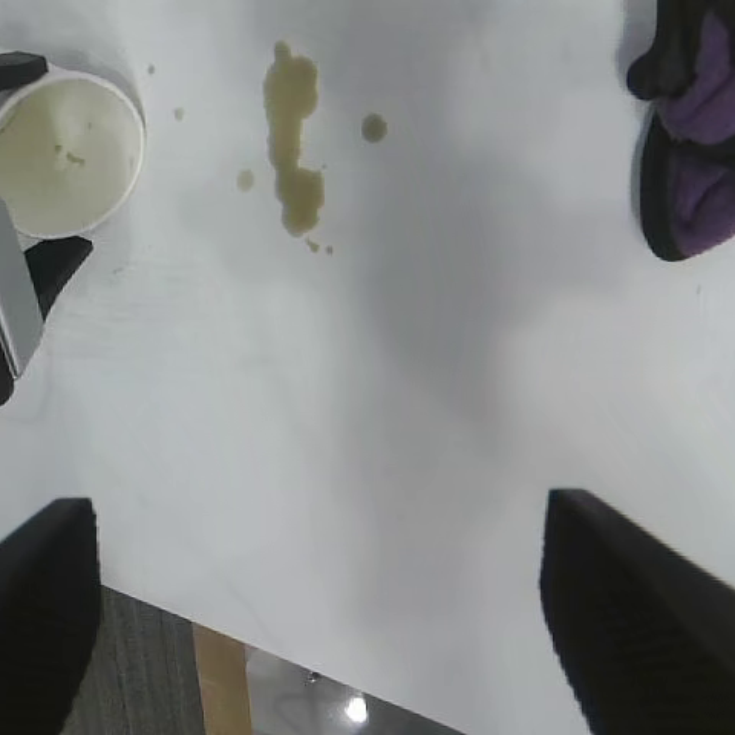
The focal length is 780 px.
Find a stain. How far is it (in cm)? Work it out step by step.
Location: (297, 153)
Opposite edges: (288, 44), (299, 237)
Size in pixels = sqrt((299 - 288)^2 + (237 - 44)^2) = 193 px
Real size ≈ 8.5 cm
Distance = focal length * real size / size in pixels = 780 * 8.5 / 193 = 34.4 cm
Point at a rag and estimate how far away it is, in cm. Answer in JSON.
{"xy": [714, 124], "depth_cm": 22.5}
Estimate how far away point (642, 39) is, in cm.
27.3
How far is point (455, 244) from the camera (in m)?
0.33
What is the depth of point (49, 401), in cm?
49.7
